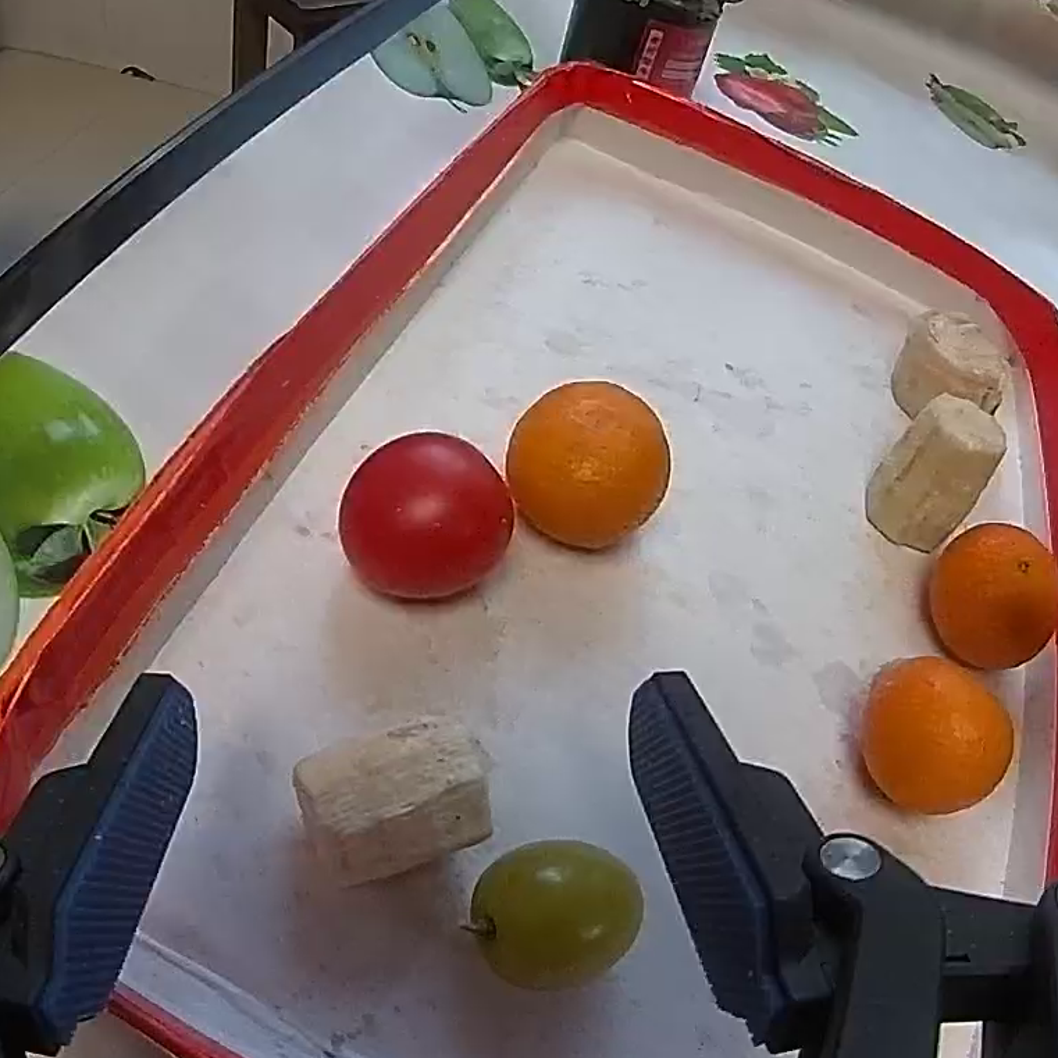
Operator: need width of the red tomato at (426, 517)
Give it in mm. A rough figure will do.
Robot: 33 millimetres wide.
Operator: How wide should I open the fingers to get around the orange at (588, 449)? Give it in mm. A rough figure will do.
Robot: Roughly 35 millimetres.
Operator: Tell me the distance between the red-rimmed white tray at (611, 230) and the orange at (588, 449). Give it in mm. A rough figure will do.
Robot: roughly 122 millimetres
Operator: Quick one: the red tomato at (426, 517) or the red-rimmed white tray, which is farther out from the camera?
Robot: My answer is the red-rimmed white tray.
